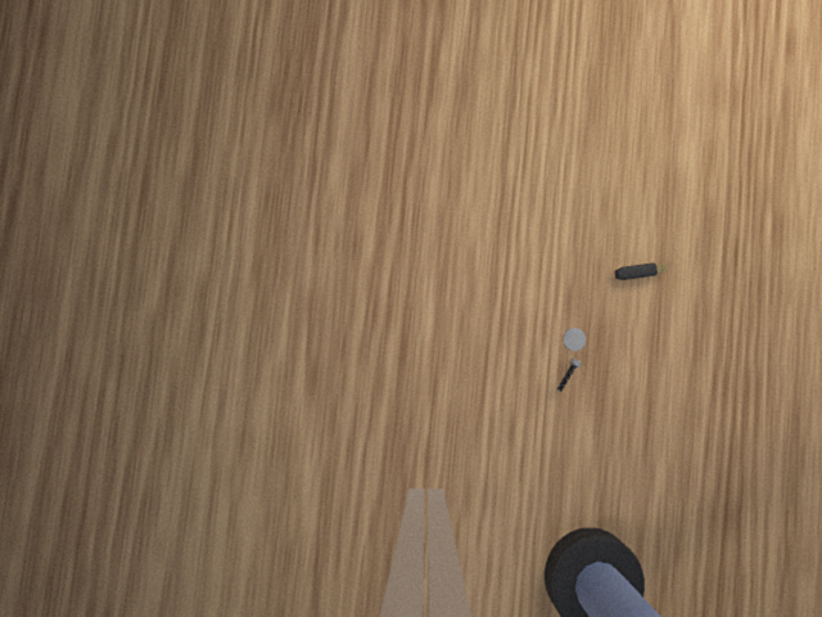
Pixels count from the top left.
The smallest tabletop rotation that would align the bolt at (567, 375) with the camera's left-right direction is 58 deg.
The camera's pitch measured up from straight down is 5 deg.
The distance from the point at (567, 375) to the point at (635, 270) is 125 millimeters.
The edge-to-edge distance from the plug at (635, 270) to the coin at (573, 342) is 63 millimeters.
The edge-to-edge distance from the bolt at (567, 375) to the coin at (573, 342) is 8 millimeters.
